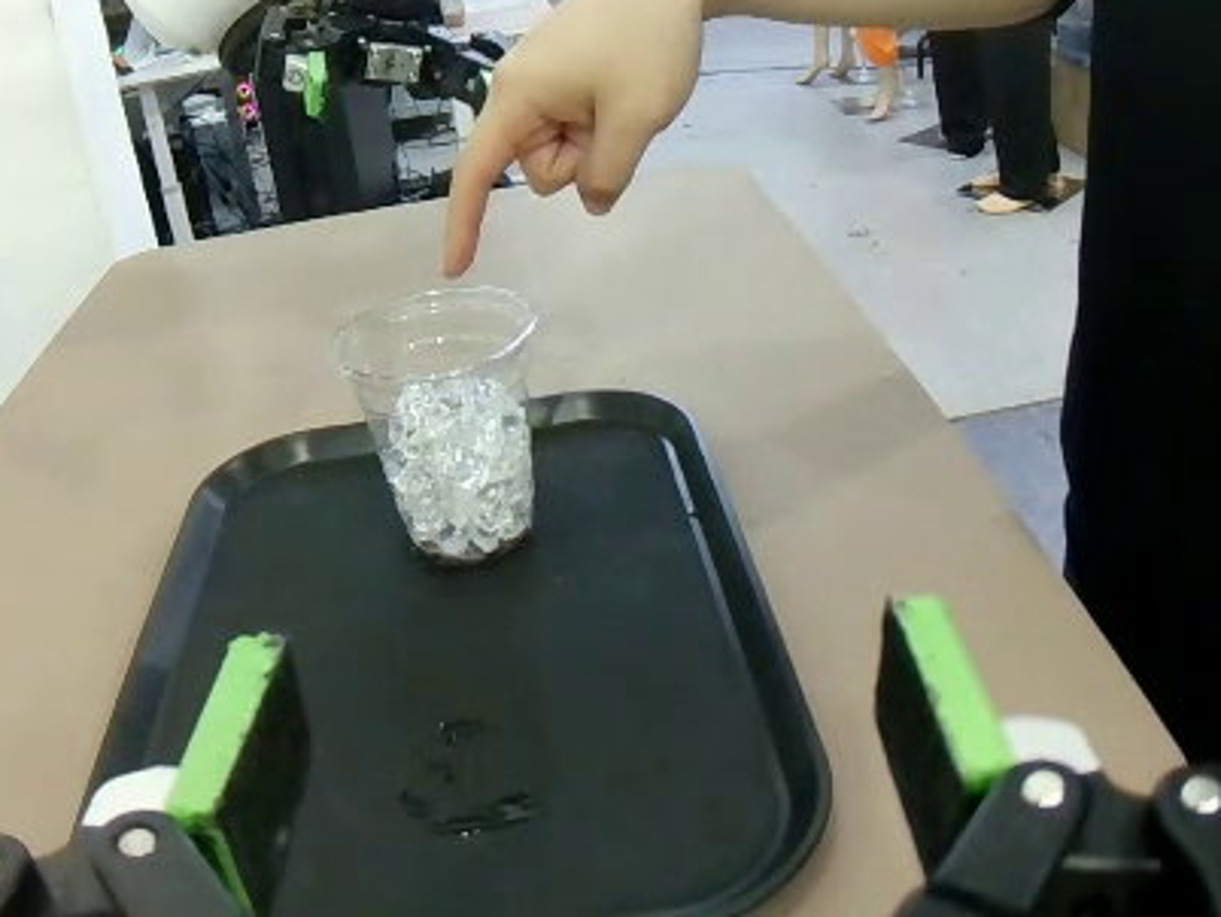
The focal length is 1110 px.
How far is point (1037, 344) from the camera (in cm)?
246.5
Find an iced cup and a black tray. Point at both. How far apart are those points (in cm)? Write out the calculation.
Iced cup: pixel (466, 426), depth: about 44.0 cm
Black tray: pixel (569, 748), depth: about 35.8 cm
Offset in the image plane: about 10.9 cm
Depth offset = 44.0 - 35.8 = 8.2 cm
Distance = sqrt(offset in the image plane^2 + depth offset^2) = sqrt(10.9^2 + 8.2^2) = 13.6 cm
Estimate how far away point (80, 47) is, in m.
1.929
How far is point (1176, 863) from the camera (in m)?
0.077
